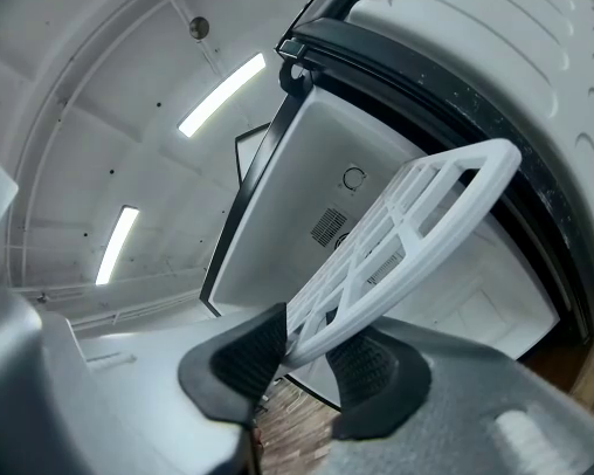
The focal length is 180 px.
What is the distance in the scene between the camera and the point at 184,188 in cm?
284.7

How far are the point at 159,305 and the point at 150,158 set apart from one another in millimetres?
2690

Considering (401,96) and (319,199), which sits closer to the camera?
(401,96)

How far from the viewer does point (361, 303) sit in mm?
72

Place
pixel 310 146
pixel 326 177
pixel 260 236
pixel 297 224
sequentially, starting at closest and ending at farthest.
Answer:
pixel 310 146
pixel 260 236
pixel 326 177
pixel 297 224

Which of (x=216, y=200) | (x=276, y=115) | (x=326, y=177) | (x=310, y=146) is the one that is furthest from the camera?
(x=216, y=200)

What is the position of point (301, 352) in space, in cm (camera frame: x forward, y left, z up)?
(9.4, -0.2, -6.7)

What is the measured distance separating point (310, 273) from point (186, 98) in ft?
8.87

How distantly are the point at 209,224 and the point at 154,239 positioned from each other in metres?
1.37

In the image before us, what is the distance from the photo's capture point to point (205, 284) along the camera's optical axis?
0.30 metres

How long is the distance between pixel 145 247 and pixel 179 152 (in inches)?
78.09

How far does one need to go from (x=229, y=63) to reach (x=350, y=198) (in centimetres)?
281.3

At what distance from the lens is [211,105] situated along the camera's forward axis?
1.39 metres

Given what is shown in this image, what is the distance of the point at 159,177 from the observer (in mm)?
2265

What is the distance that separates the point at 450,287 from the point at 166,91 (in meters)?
2.87

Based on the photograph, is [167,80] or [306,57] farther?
[167,80]

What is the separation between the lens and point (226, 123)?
250.2cm

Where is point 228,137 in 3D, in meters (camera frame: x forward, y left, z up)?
(2.779, 1.251, 1.768)

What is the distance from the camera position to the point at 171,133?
1927mm

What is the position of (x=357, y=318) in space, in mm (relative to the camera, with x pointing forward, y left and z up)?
(73, -26, -36)

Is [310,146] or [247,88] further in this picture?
[247,88]

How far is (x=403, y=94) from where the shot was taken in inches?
2.88

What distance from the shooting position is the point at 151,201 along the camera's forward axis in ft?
7.93
